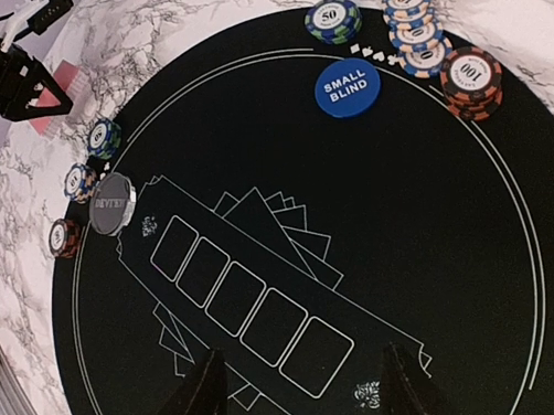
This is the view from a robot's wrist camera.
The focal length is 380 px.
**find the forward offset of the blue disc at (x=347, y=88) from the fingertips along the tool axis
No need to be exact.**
20 cm or so.

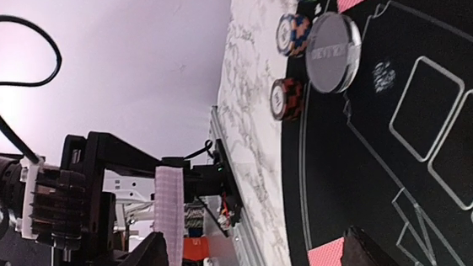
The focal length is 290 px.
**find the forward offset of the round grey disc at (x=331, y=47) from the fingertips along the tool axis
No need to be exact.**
13 cm or so.

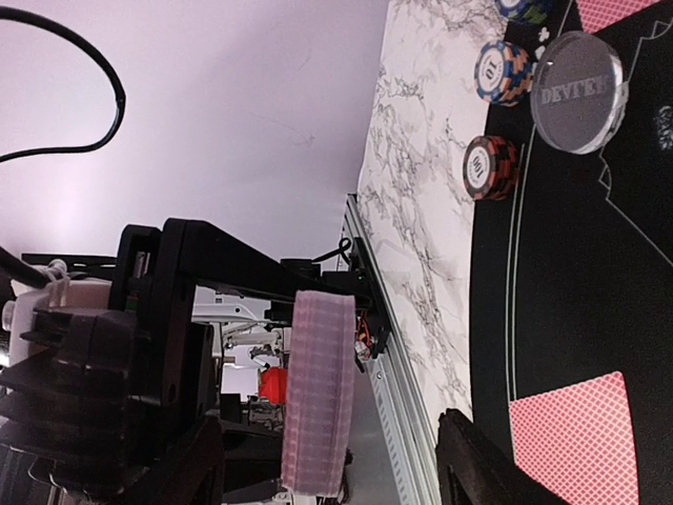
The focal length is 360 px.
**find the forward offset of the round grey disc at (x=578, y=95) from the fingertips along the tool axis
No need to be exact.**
8 cm or so.

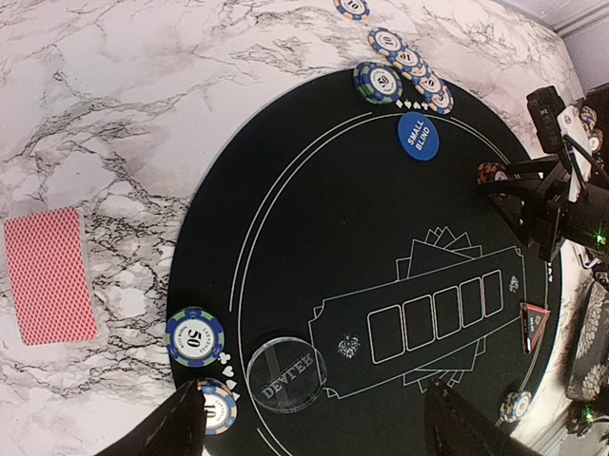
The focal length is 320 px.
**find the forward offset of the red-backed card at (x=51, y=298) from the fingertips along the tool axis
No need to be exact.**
7 cm or so.

